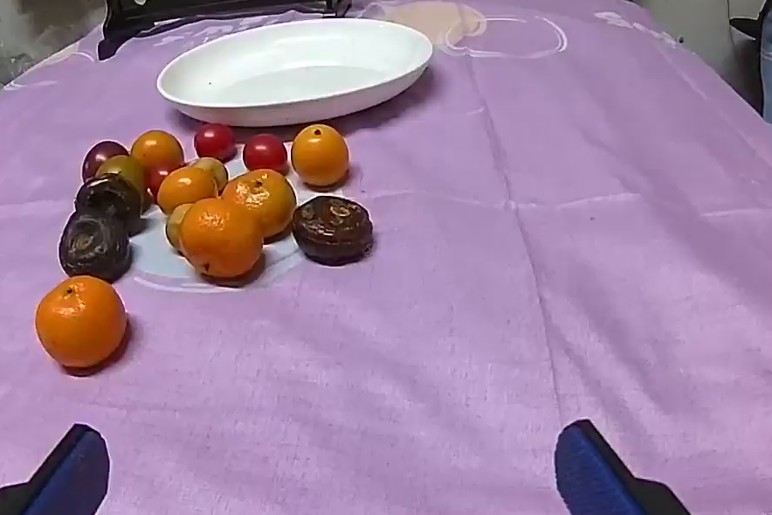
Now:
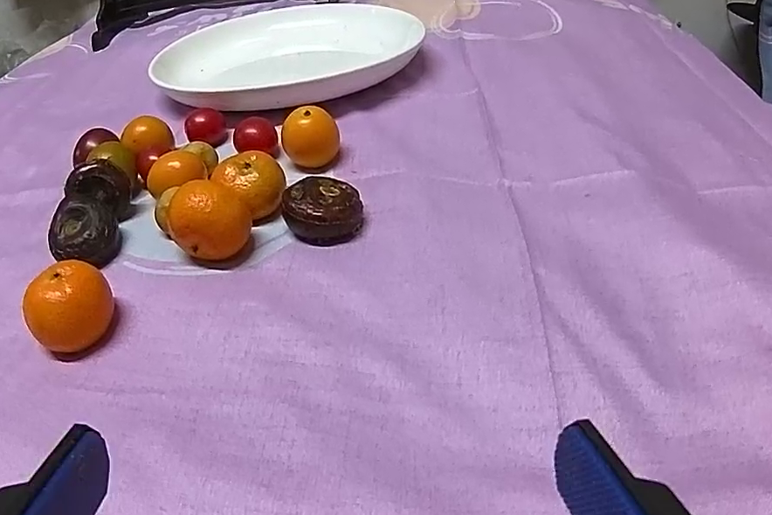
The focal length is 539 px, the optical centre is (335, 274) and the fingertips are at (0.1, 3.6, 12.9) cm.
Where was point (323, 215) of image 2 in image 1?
[334, 236]
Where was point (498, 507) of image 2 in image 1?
out of view
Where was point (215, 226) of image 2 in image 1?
[228, 245]
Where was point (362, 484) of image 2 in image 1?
[374, 502]
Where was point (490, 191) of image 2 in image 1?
[497, 213]
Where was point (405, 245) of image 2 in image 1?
[414, 265]
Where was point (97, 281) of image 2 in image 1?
[110, 297]
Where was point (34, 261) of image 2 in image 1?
[44, 275]
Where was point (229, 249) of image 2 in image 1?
[240, 267]
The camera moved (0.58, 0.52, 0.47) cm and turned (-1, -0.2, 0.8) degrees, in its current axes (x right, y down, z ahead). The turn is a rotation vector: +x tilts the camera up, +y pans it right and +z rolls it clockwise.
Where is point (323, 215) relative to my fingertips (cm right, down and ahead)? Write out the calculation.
In image 1: (334, 236)
Lens distortion: small
With the camera's turn undone = (334, 236) rotated by (1, 0.2, -0.8) degrees = (335, 227)
Disparity in x = 335 - 323 = 12 px
Pixels from centre = 335 - 335 = 0 px
Depth = (focal length · move right - pixels from centre · move ahead) / disparity = (539 · 0.58 - 0 · 0.47) / 12 = (312.62 - 0) / 12 = 312.62 / 12 = 26.1 cm
Right of the camera = (x - centre x) · depth / focal length = (323 - 335) · 26.1 / 539 = -0.6 cm
Down from the camera = (y - centre y) · depth / focal length = (215 - 274) · 26.1 / 539 = -2.9 cm
From the fingertips = (right, down, depth) - fingertips = (-0.6, -2.9, 26.1) - (0.1, 3.6, 12.9) = (-0.7, -6.5, 13.2) cm
If I closed now, would that point be between the fingertips? no
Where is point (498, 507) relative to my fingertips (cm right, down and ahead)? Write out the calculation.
In image 1: out of view, so can't triangulate
Estimated depth ≈ 15.2 cm
Right of the camera ≈ 5.1 cm
Down from the camera ≈ 7.3 cm
From the fingertips = (right, down, depth) - fingertips = (5.1, 7.3, 15.2) - (0.1, 3.6, 12.9) = (5.0, 3.7, 2.3) cm
If I closed now, would that point be between the fingertips? no
